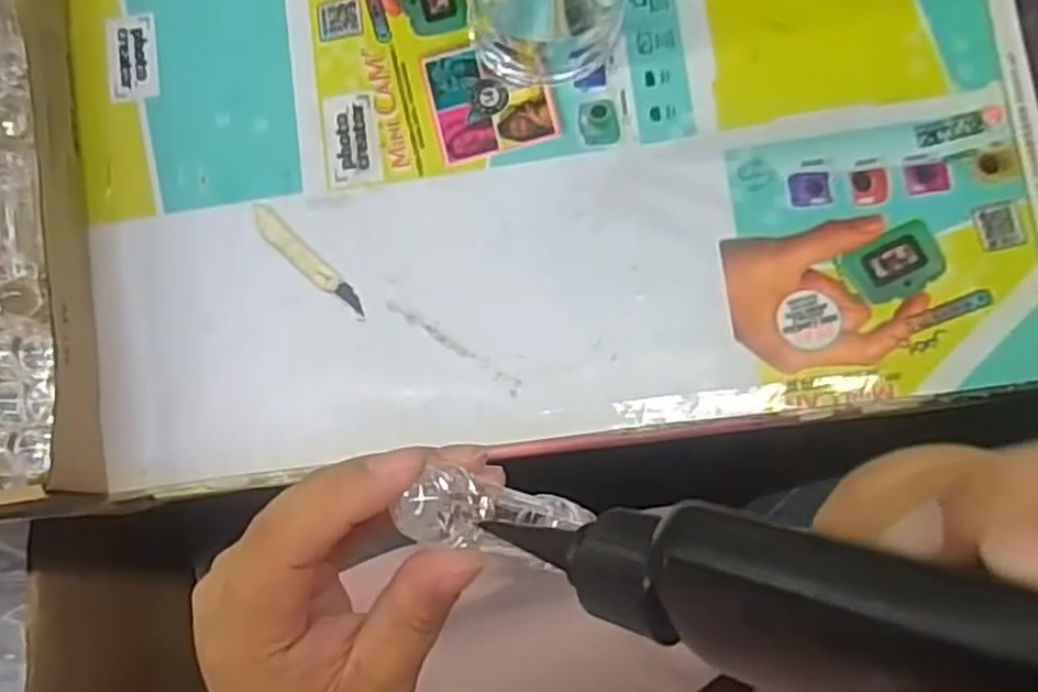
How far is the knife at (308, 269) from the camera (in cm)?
41.7
